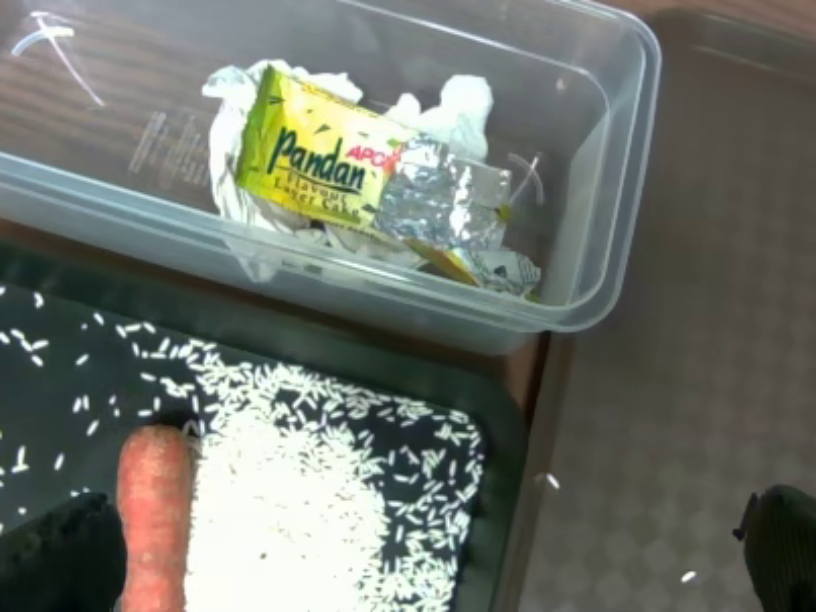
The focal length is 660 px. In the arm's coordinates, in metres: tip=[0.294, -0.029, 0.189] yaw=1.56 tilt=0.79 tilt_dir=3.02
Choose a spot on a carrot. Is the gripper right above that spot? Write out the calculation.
Carrot: pixel (156, 454)
Spot straight below the gripper: (375, 520)
Gap right in the image ≈ -0.086 m
Gap up in the image ≈ 0.023 m
Image right, in the arm's axes = (cos(yaw), sin(yaw)) = (cos(1.56), sin(1.56)) = (0.011, 1.000)
Image up, in the arm's axes = (-sin(yaw), cos(yaw)) = (-1.000, 0.011)
Move = gap right * image right + gap up * image up = -0.086 * (0.011, 1.000) + 0.023 * (-1.000, 0.011) = (-0.024, -0.086) m
New position = tip + move = (0.294, -0.029) + (-0.024, -0.086) = (0.270, -0.115) m
Distance to move = sqrt((-0.024)^2 + (-0.086)^2) = 0.089 m
Lined up (within 0.02 m)? 0.089 >= 0.02, so no
